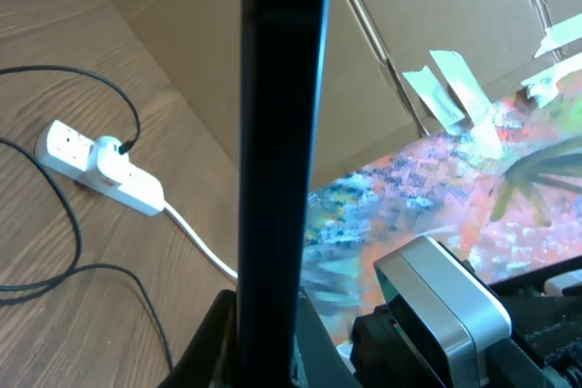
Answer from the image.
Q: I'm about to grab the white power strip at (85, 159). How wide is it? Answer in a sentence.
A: That'd be about 2.8 inches.
